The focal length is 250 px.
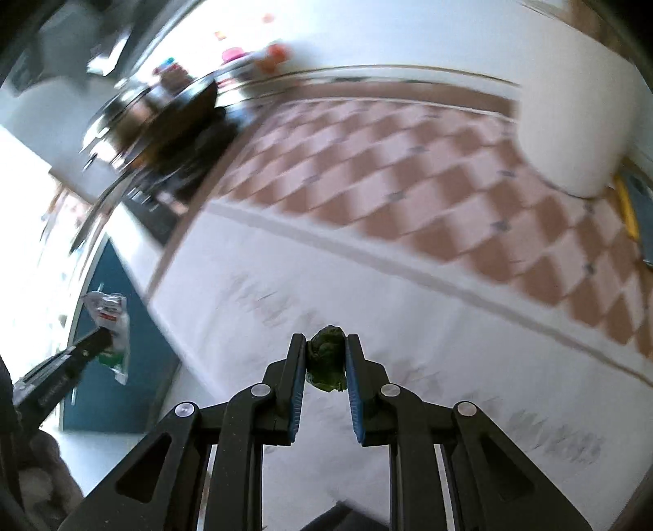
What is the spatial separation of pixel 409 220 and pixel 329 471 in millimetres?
249

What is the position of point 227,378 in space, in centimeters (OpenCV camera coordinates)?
(-10.8, 11.4, 25.0)

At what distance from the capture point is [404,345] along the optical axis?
0.640 feet

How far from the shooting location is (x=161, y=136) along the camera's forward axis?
1.049 ft

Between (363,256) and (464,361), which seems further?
(363,256)

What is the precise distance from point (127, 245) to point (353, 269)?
1.993 feet

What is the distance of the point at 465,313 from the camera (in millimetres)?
185

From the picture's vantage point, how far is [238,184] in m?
0.367

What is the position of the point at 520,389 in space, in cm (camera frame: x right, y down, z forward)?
(15.9, 9.2, 14.2)

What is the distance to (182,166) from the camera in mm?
418

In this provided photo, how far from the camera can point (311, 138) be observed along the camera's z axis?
0.342m

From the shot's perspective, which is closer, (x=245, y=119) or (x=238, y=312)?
(x=238, y=312)

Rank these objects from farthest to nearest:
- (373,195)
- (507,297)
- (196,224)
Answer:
(196,224), (373,195), (507,297)

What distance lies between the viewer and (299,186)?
0.309 meters

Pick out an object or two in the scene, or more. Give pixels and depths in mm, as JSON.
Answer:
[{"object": "blue cabinet door", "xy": [144, 378], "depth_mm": 1053}, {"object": "wrapper", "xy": [327, 360], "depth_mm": 114}]

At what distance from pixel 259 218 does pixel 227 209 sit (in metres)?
0.077

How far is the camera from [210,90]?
0.327 meters

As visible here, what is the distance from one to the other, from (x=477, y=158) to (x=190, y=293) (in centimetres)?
40.9
